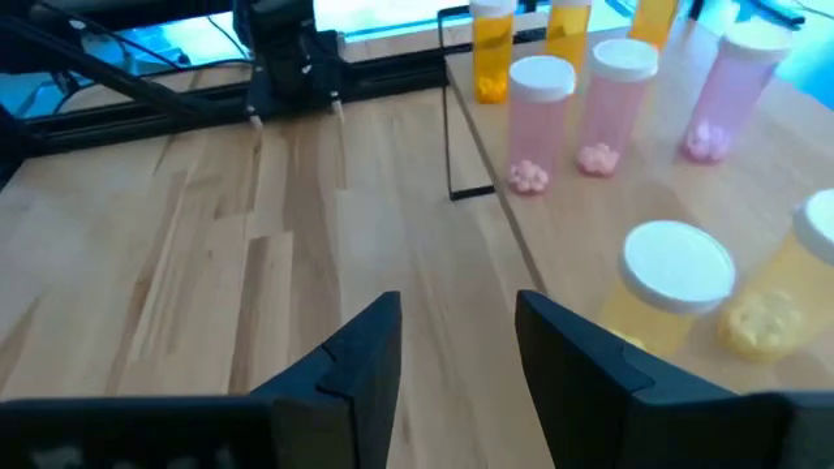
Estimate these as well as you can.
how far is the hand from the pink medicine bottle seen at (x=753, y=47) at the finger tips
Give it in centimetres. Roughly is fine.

The fingertips are 17 cm from the pink medicine bottle seen at (x=753, y=47).

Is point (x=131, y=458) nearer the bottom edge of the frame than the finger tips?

Yes.

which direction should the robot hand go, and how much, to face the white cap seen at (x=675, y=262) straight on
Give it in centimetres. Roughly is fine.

Shift 5 cm to the right and 1 cm up.

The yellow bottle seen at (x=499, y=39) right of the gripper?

yes

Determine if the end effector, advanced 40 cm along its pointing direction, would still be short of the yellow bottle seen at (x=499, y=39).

no

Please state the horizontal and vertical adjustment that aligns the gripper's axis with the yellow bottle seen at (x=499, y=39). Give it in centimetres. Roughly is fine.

The sideways and vertical offset from the gripper's axis to the yellow bottle seen at (x=499, y=39) is 3 cm to the right and 8 cm up.

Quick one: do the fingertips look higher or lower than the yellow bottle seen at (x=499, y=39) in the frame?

The fingertips are lower in the frame.

